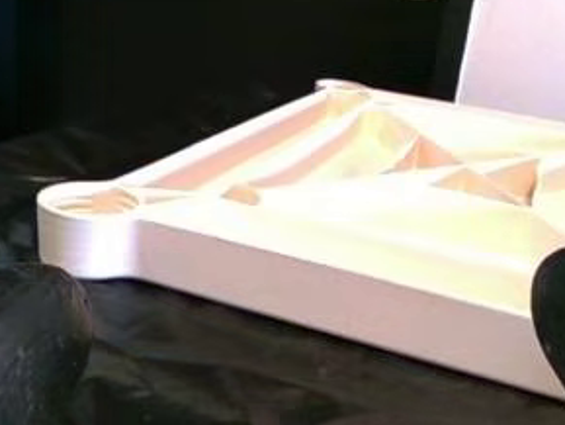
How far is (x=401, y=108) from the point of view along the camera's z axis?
27.53 inches

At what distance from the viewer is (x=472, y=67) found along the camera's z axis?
3.153 feet

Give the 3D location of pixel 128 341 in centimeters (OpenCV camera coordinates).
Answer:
(-6.8, 5.6, 34.2)

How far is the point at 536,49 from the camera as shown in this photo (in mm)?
931

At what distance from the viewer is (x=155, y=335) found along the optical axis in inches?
13.88

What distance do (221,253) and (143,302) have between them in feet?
0.15

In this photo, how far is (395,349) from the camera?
37.9 centimetres

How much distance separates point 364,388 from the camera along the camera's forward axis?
1.093 ft

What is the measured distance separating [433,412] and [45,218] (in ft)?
0.72

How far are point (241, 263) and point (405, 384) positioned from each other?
0.344 ft

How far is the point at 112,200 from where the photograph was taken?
0.42 m

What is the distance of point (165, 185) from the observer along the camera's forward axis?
18.43 inches

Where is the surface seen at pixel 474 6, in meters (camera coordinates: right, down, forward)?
(0.228, -0.247, 0.945)

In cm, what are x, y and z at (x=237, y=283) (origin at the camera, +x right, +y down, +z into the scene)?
(-2.3, 3.5, 40.2)

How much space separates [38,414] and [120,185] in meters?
0.37

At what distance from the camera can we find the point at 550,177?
2.035ft

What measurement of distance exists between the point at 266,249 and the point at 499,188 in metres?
0.24

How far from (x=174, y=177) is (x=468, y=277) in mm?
187
